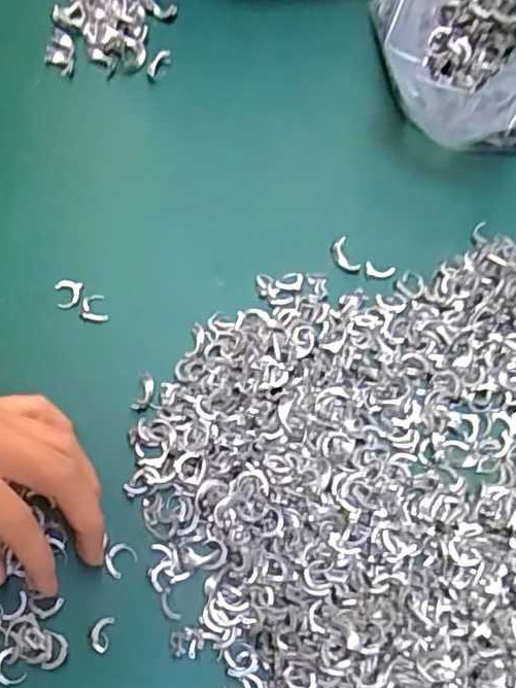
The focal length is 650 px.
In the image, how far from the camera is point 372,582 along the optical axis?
0.912 feet

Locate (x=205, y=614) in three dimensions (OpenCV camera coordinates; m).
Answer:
(-0.022, 0.116, 0.264)

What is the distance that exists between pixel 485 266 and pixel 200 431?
0.551 feet

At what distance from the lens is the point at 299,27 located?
0.408 m

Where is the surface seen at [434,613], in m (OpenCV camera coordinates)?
(0.072, 0.115, 0.275)

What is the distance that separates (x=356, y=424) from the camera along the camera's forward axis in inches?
12.20

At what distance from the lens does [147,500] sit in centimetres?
28.1

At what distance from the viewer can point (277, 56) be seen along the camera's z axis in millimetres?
397

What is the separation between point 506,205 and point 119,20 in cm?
23.3

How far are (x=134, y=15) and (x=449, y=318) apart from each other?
9.49 inches

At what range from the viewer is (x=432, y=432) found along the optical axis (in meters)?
0.317

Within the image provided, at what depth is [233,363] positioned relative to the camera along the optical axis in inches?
12.34

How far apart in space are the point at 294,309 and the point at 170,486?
0.108m

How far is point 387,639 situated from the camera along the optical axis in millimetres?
267

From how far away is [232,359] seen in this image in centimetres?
31.4

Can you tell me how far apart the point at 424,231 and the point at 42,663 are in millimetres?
281

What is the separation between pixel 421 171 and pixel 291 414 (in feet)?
0.526

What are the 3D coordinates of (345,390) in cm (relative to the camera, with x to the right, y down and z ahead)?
(3.8, 2.5, 31.6)
